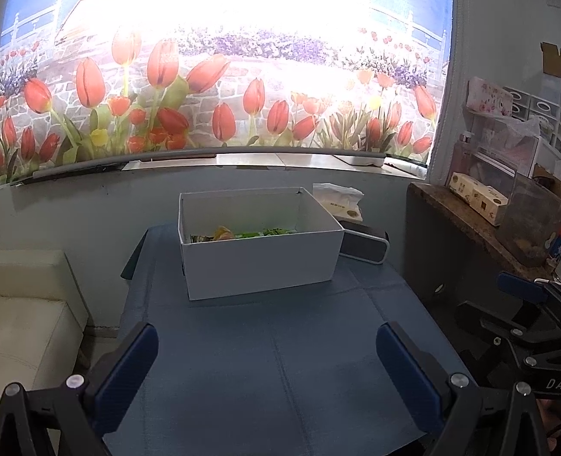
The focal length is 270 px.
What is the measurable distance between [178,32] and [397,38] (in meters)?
0.630

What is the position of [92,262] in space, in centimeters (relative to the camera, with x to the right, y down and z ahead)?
(-64.6, 10.9, 74.3)

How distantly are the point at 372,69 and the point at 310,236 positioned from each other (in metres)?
0.584

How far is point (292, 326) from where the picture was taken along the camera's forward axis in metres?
0.417

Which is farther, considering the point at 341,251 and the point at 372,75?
the point at 372,75

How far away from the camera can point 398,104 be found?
752 mm

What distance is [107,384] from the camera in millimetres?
61

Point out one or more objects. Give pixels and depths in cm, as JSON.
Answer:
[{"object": "blue-clothed counter", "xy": [274, 379], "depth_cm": 32.8}, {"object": "white box", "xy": [261, 259], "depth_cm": 44.3}]

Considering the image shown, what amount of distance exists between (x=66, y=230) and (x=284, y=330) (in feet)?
2.519

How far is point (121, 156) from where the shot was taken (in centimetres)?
58.1

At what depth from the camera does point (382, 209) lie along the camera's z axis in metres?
0.910

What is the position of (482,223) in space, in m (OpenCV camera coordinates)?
(0.626, -0.027, 0.647)

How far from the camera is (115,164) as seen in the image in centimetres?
62.5

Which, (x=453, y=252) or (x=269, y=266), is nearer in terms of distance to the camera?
(x=269, y=266)

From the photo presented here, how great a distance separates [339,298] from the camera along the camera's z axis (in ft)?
1.594

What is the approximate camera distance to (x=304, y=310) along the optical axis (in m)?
0.454

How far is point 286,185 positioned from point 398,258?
2.023 feet

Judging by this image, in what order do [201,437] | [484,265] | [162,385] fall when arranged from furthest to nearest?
[484,265]
[162,385]
[201,437]
